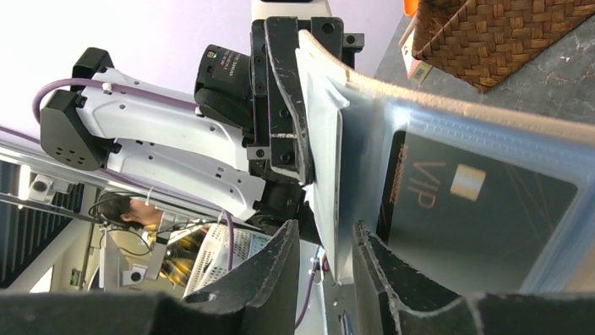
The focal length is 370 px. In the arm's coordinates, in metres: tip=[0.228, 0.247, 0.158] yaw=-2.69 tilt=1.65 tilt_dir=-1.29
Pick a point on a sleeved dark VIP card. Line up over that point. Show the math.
Sleeved dark VIP card: pixel (472, 213)
Spot straight below the gripper: (585, 312)
Gap right in the picture ≈ 0.045 m (measured in the arm's xy plane; from this camera angle, the point appears left of the landing spot)
Gap up in the picture ≈ -0.022 m (measured in the arm's xy plane; from this camera angle, the point appears above the landing spot)
Picture right, in the arm's axes = (cos(yaw), sin(yaw)) = (cos(-2.69), sin(-2.69)) = (-0.900, -0.436)
Picture up, in the arm's axes = (-sin(yaw), cos(yaw)) = (0.436, -0.900)
Move = gap right × picture right + gap up × picture up = 0.045 × (-0.900, -0.436) + (-0.022) × (0.436, -0.900) = (-0.050, 0.000) m
New position = tip + move = (0.228, 0.247) + (-0.050, 0.000) = (0.178, 0.247) m
Length of the move = √((-0.050)² + 0.000²) = 0.050 m
Lined up to begin with (within 0.02 m)? 0.050 ≥ 0.02, so no
